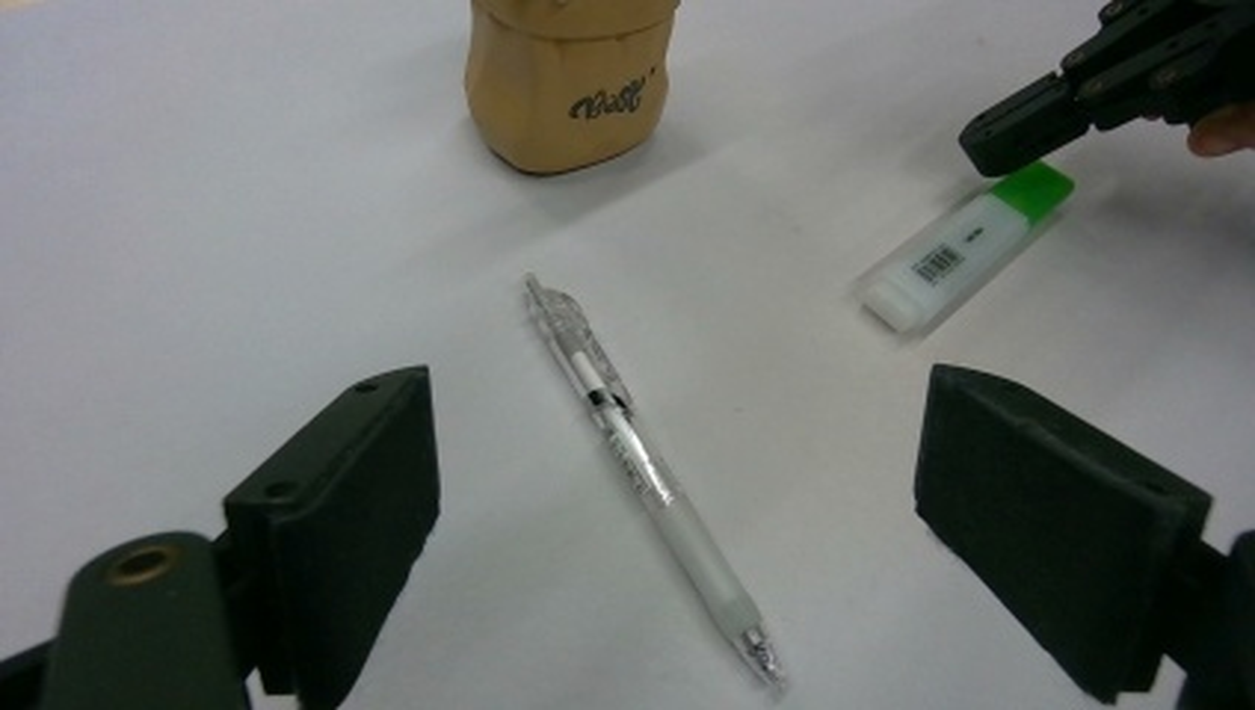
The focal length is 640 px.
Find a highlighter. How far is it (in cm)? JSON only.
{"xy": [957, 255], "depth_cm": 24.2}
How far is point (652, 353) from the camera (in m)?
0.22
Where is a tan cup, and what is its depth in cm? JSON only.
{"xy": [569, 57], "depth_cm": 22.2}
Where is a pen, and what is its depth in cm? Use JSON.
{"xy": [554, 309], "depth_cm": 21.8}
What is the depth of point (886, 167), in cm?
29.4
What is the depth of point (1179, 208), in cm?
30.1
